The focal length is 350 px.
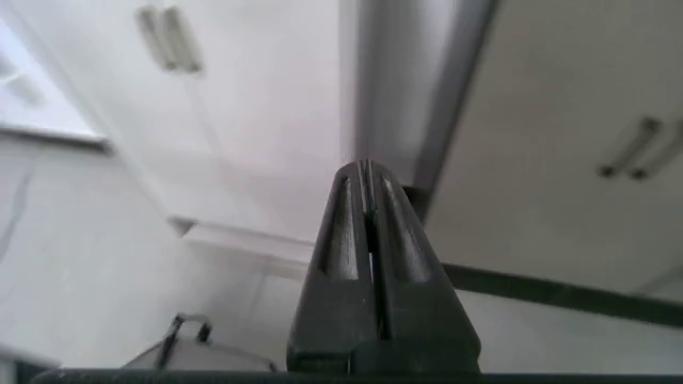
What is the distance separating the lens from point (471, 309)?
2.944ft

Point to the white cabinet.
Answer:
(245, 117)
